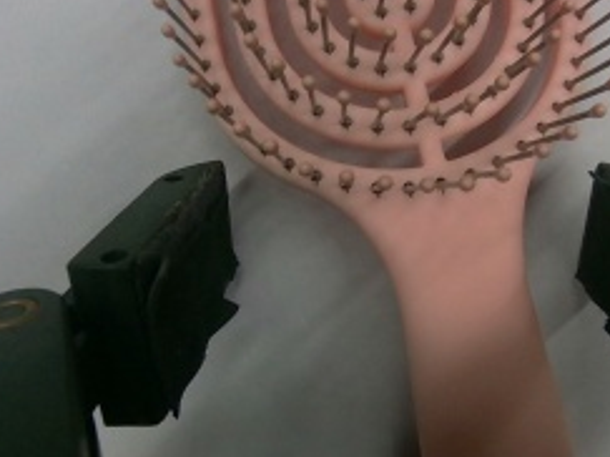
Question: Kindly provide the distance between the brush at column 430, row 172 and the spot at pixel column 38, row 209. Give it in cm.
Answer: It's about 7.5 cm.

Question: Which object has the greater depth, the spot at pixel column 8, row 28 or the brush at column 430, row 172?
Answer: Probably the spot at pixel column 8, row 28.

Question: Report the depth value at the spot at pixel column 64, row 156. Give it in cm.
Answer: I'd estimate 10.9 cm.

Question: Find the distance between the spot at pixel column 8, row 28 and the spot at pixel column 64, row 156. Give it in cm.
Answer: About 2.7 cm apart.

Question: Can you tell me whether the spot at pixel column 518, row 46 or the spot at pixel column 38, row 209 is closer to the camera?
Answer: the spot at pixel column 518, row 46

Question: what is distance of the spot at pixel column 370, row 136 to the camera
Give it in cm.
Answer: Maybe 8.0 cm.

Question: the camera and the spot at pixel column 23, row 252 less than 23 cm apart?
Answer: Yes.

